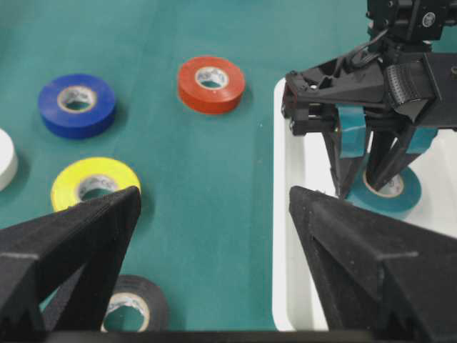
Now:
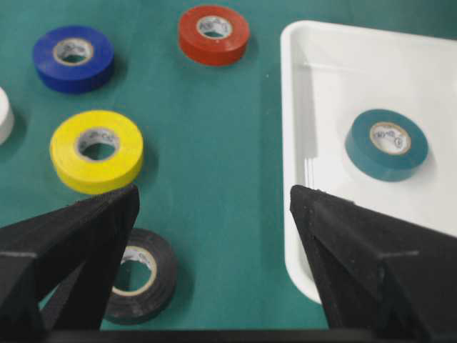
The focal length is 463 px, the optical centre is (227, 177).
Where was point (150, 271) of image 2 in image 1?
[143, 317]
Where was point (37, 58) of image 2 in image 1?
[42, 104]
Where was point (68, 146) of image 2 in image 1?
[68, 191]
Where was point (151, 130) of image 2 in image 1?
[148, 176]
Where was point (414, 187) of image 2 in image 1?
hidden
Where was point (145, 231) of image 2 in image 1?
[139, 278]
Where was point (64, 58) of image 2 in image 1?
[68, 104]
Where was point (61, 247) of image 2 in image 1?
on the gripper
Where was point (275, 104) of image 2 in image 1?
[267, 153]
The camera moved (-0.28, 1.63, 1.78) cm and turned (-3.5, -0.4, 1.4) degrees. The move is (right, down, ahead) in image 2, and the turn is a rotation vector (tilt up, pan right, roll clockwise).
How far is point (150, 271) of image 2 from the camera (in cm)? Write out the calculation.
Match in image 1: (143, 317)
Lens distortion: small
Without the rotation = (143, 317) rotated by (3.5, 0.4, -1.4) degrees = (151, 288)
Shift in y = 288 - 271 = 17 px
Pixels from centre = 288 - 177 = 111 px
Depth = (focal length * move down - pixels from centre * move ahead) / shift = (463 * 1.63 - 111 * 1.78) / 17 = (754.69 - 197.58) / 17 = 557.11 / 17 = 32.8 cm
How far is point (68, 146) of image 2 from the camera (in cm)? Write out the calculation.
Match in image 1: (68, 191)
Lens distortion: small
Without the rotation = (68, 191) rotated by (3.5, 0.4, -1.4) degrees = (72, 167)
Shift in y = 167 - 146 = 21 px
Pixels from centre = 167 - 177 = -10 px
Depth = (focal length * move down - pixels from centre * move ahead) / shift = (463 * 1.63 - (-10) * 1.78) / 21 = (754.69 - (-17.8)) / 21 = 772.49 / 21 = 36.8 cm
